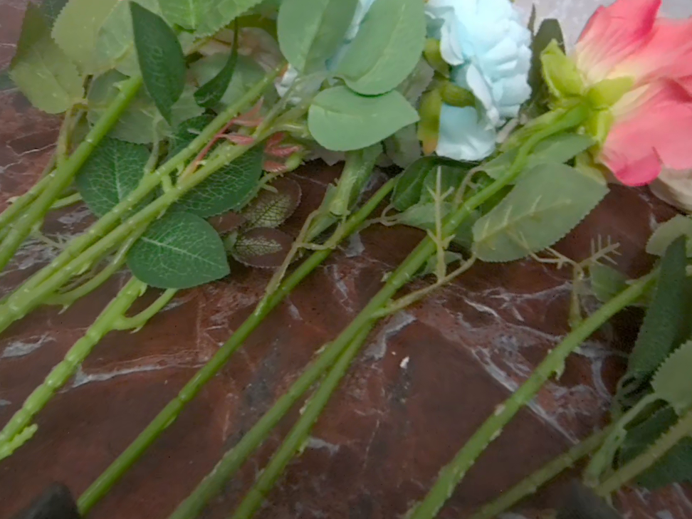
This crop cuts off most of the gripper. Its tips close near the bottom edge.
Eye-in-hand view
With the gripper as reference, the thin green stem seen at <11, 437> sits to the left.
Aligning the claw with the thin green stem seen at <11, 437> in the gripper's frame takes 10.4cm left and 4.5cm down.
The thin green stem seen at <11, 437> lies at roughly 16.5cm from the camera.
